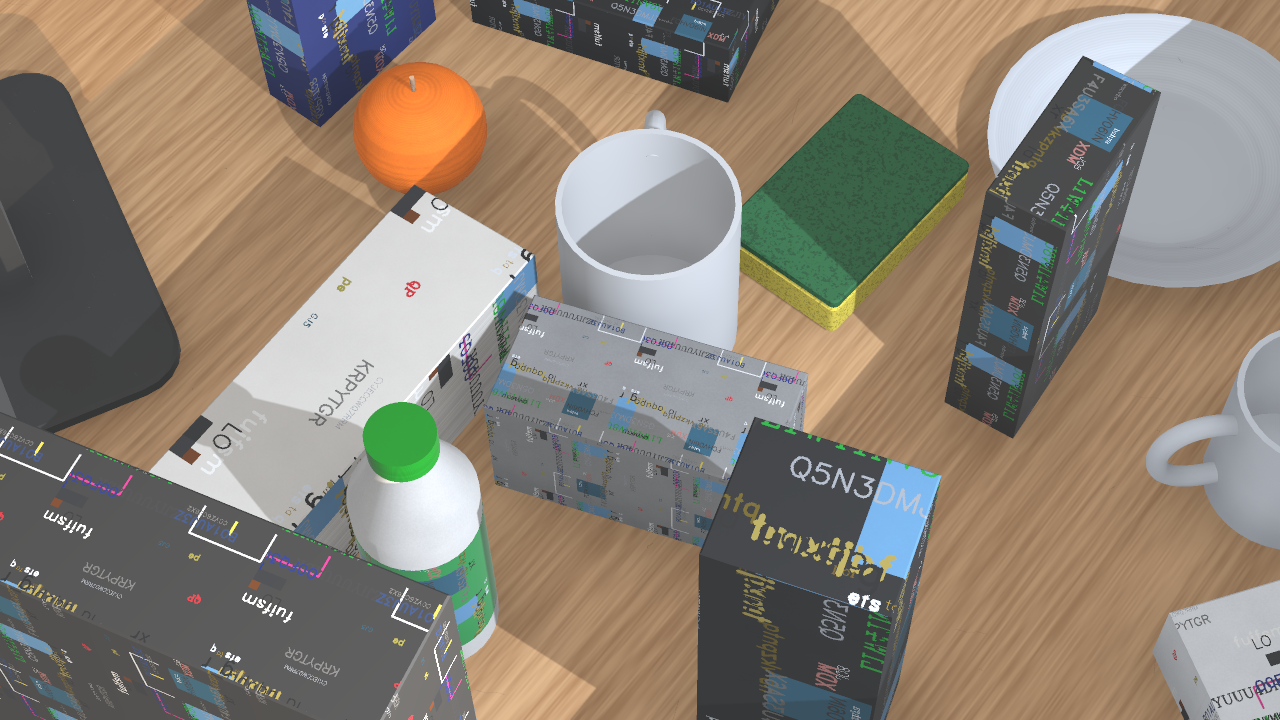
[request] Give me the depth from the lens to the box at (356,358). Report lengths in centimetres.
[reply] 101.3 cm
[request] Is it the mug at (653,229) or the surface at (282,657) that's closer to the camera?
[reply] the surface at (282,657)
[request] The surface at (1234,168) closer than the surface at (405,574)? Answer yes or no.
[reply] no
